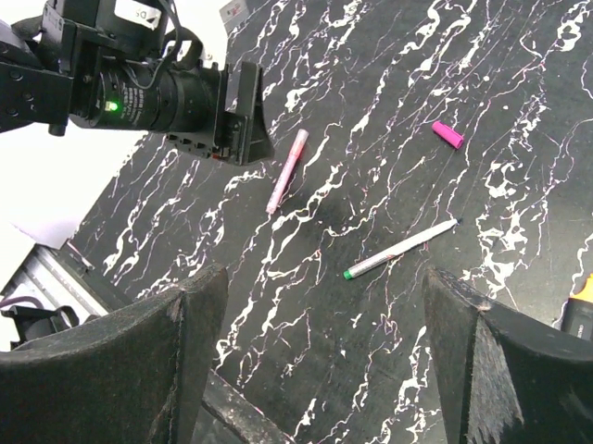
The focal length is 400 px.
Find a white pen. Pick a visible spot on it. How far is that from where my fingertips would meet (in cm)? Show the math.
Where the fingertips would meet: pixel (322, 273), depth ≈ 14.9 cm
White pen: pixel (417, 240), depth ≈ 41.5 cm
Forward = object depth - fingertip depth = 41.5 - 14.9 = 26.6 cm
Right of the fingertips ≈ 8.4 cm
Down from the fingertips ≈ -0.3 cm
Distance = √(forward² + right² + down²) = √(26.6² + 8.4² + (-0.3)²) = 27.9 cm
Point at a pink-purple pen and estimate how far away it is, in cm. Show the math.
Pixel: (295, 153)
Edges: (269, 214), (304, 130)
Size in the image = √((304 - 269)² + (214 - 130)²) = 91 px
Actual size ≈ 12.0 cm
Depth = focal length · actual size / size in the image = 400 · 12.0 / 91 = 52.7 cm
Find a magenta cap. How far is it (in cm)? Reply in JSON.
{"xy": [445, 131], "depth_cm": 44.7}
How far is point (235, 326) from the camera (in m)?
0.46
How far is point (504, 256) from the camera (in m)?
0.38
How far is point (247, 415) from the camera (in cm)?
41.6
